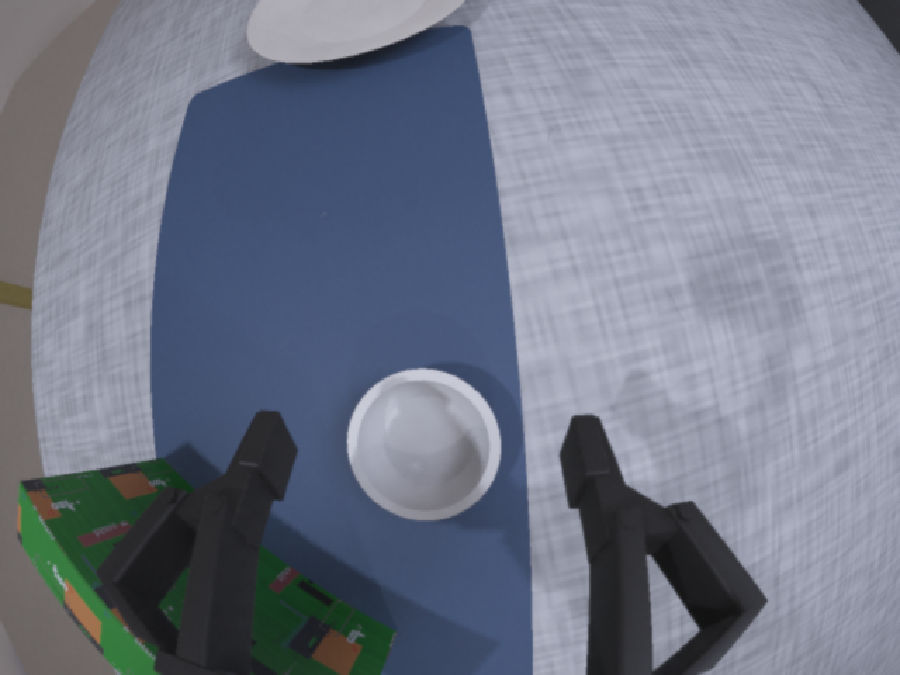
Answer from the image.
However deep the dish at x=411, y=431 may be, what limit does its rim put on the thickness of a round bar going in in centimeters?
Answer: 5 centimetres
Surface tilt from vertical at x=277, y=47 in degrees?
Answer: 63 deg
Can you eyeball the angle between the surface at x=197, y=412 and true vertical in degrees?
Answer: 90 deg
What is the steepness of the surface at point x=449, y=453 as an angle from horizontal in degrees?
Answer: 0 deg
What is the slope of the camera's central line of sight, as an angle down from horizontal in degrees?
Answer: 82 deg
